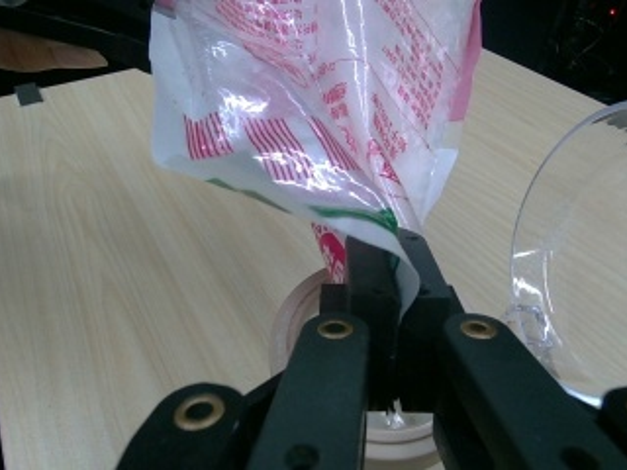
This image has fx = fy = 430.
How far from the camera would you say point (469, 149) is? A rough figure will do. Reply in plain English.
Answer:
The camera is 39 centimeters from point (469, 149).
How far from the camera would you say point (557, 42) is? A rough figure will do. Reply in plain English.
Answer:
The camera is 156 centimeters from point (557, 42).
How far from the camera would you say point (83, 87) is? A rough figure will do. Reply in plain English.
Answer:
The camera is 48 centimeters from point (83, 87).
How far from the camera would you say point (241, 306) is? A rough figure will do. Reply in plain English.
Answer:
The camera is 27 centimeters from point (241, 306).
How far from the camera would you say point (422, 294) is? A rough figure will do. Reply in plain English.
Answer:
The camera is 8 centimeters from point (422, 294).
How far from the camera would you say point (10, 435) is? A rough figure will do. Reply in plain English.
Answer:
The camera is 22 centimeters from point (10, 435).
